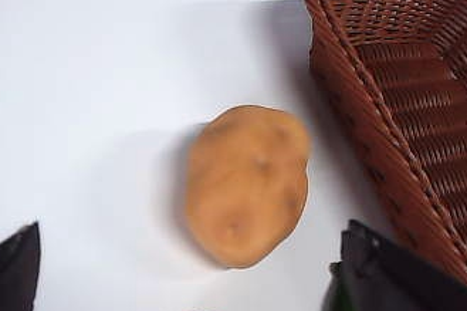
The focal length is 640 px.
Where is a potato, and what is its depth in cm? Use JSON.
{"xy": [246, 192], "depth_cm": 31.9}
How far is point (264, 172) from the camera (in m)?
0.327
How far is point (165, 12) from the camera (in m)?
0.443
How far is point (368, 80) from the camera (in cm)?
36.8
